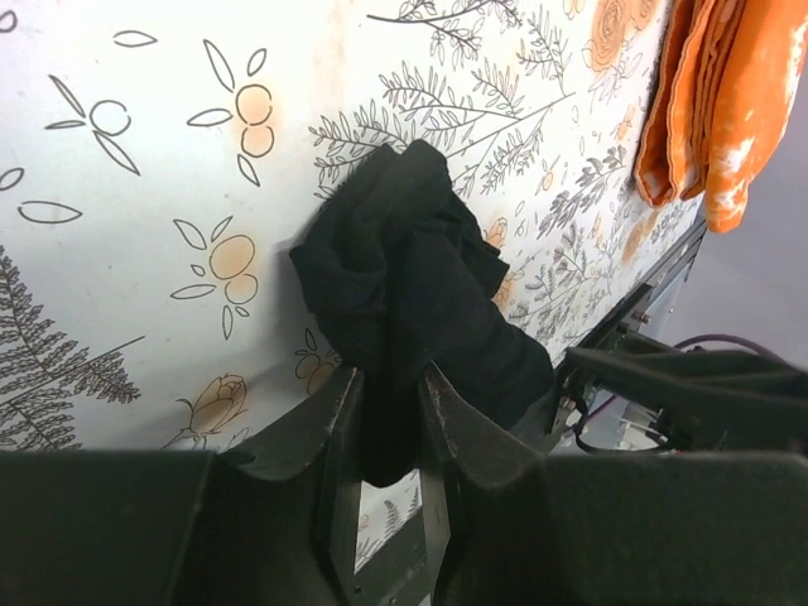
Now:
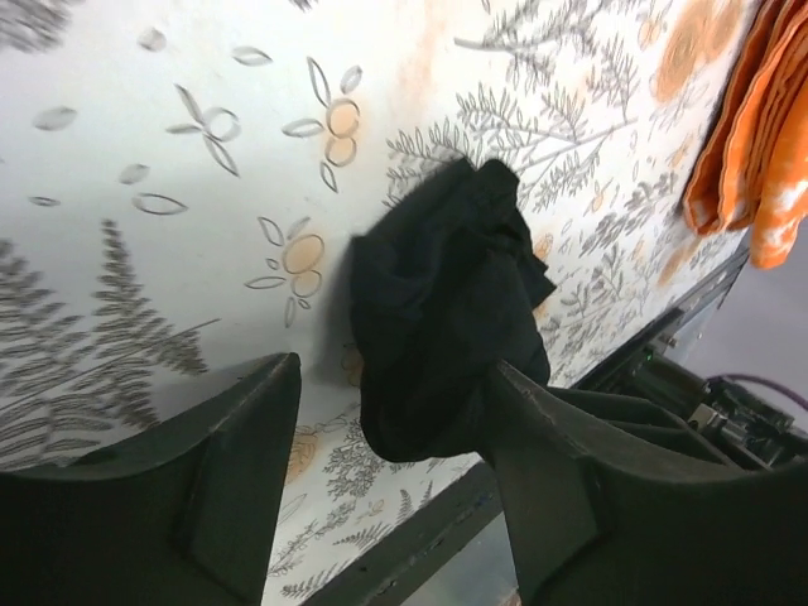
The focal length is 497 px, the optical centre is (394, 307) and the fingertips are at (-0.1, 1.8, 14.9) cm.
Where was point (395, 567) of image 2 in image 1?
[392, 583]
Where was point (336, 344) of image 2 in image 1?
[286, 351]
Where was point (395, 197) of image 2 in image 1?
[328, 188]
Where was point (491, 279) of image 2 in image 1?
[428, 268]
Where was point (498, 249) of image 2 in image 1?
[433, 235]
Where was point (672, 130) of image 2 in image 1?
[612, 102]
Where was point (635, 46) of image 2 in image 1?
[562, 15]
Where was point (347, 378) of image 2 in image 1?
[305, 386]
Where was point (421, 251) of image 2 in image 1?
[362, 245]
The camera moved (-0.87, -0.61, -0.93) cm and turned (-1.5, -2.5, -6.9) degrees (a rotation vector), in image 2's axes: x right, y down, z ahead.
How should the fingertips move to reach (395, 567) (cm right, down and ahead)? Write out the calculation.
In image 1: (392, 583)
Lens distortion: small, but there's too little parallax to triangulate reliably
Depth ≈ 31.5 cm
Right of the camera = (x - centre x) * depth / focal length = (395 - 394) * 31.5 / 497 = 0.1 cm
Down from the camera = (y - centre y) * depth / focal length = (567 - 307) * 31.5 / 497 = 16.5 cm
Offset = (right, down, depth) - fingertips = (0.1, 16.5, 31.5) - (-0.1, 1.8, 14.9) = (0.2, 14.7, 16.6) cm
If I closed now, would that point be between the fingertips? no
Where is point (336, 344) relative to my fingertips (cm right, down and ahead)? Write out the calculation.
In image 1: (286, 351)
Lens distortion: small
With the camera's turn undone = (286, 351) rotated by (1.5, 2.5, 6.9) degrees = (305, 326)
Parallax in x = 305 - 336 = -31 px
Pixels from centre = 305 - 394 = -89 px
Depth = (focal length * move right - pixels from centre * move ahead) / parallax = (497 * (-0.87) - (-89) * (-0.93)) / (-31) = (-432.39 - 82.77) / (-31) = -515.16 / (-31) = 16.6 cm
Right of the camera = (x - centre x) * depth / focal length = (336 - 394) * 16.6 / 497 = -1.9 cm
Down from the camera = (y - centre y) * depth / focal length = (344 - 307) * 16.6 / 497 = 1.2 cm
Offset = (right, down, depth) - fingertips = (-1.9, 1.2, 16.6) - (-0.1, 1.8, 14.9) = (-1.8, -0.6, 1.7) cm
If I closed now, would that point be between the fingertips? maybe
